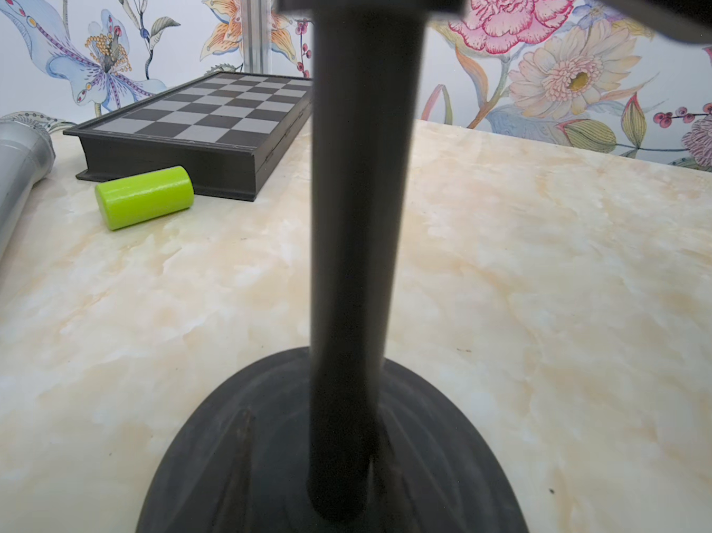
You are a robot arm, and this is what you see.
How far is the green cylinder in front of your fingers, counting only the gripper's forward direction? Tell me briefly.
Roughly 15 centimetres.
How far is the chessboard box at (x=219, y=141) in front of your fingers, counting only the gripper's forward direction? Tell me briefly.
Roughly 22 centimetres.
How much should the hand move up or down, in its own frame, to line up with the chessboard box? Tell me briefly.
2 centimetres up in the tool frame.
